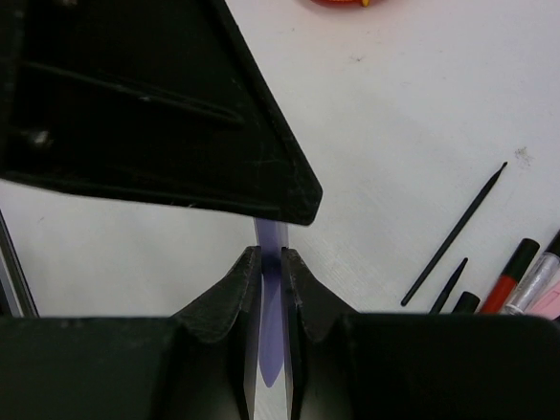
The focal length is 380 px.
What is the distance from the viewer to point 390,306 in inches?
11.80

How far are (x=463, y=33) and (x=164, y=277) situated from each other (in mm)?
407

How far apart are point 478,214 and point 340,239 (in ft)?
0.388

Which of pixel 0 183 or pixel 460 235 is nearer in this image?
pixel 460 235

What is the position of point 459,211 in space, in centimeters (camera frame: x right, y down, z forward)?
(15.4, 0.2, 32.6)

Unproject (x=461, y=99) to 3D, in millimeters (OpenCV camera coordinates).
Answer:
(181, -111, 376)

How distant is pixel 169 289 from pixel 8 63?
11.19 inches

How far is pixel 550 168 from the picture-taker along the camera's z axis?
1.089ft

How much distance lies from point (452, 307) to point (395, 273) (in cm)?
4.8

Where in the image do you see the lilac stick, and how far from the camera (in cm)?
[272, 343], 15.6 cm

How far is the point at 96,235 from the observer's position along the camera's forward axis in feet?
1.192

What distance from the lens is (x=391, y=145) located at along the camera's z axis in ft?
1.192

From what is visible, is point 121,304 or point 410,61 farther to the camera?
point 410,61

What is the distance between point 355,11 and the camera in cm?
45.2

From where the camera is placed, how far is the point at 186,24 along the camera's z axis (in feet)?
0.281

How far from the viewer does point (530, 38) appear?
398 mm

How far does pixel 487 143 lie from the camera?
1.151 feet
